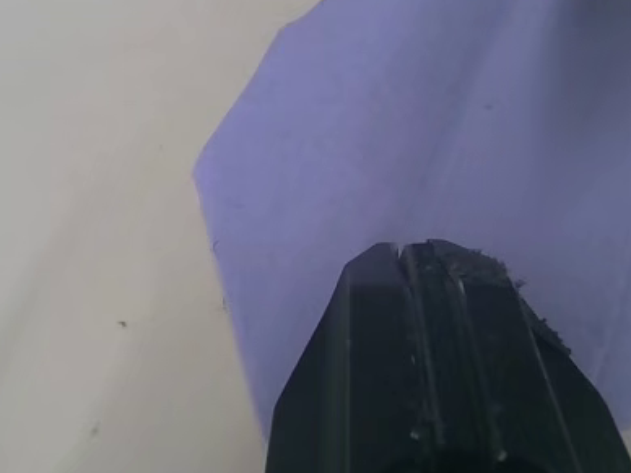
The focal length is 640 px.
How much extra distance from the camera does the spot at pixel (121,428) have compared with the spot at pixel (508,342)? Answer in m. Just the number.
0.034
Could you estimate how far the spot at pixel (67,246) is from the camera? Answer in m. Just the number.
0.114
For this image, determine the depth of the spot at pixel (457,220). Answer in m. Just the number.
0.100
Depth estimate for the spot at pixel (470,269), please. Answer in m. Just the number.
0.078
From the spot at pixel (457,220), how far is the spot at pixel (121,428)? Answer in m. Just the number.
0.060
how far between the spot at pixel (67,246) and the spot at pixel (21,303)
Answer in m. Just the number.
0.012
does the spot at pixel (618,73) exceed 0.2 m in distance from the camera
No.
